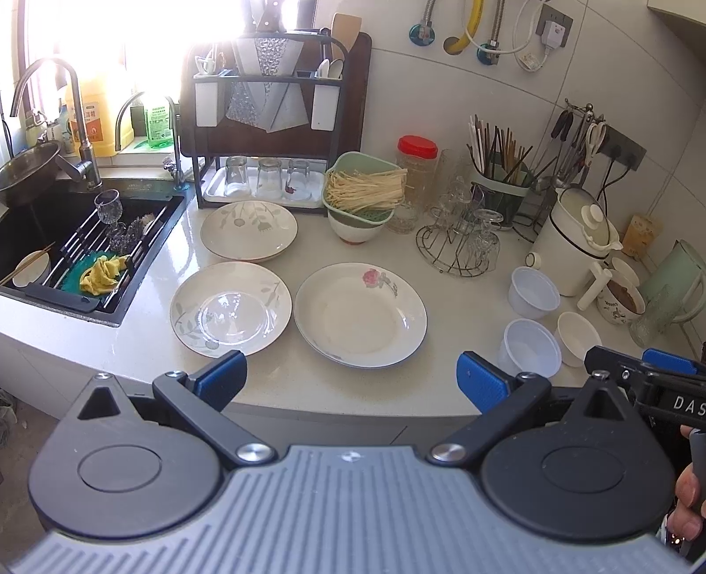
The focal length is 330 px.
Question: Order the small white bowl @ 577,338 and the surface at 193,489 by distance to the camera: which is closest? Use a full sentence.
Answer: Between the small white bowl @ 577,338 and the surface at 193,489, the one more in the foreground is the surface at 193,489.

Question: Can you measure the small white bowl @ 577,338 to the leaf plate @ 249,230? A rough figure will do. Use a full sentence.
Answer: Measured in 3D, the distance from the small white bowl @ 577,338 to the leaf plate @ 249,230 is 70cm.

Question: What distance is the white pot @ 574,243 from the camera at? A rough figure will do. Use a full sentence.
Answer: The distance between the lens and the white pot @ 574,243 is 57cm.

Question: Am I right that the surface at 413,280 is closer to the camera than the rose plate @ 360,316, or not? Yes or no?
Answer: No

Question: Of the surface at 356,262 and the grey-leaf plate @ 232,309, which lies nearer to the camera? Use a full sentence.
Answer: Looking at the surface at 356,262 and the grey-leaf plate @ 232,309, the camera sits closer to the grey-leaf plate @ 232,309.

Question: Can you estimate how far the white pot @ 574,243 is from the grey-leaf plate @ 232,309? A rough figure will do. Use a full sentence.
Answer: A string stretched from the grey-leaf plate @ 232,309 to the white pot @ 574,243 would measure 66cm.

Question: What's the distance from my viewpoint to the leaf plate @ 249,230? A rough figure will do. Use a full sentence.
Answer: Along the camera's viewing axis, the leaf plate @ 249,230 is 63cm out.

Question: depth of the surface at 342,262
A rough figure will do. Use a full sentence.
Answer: From the viewpoint of this photo, the surface at 342,262 is 61cm away.

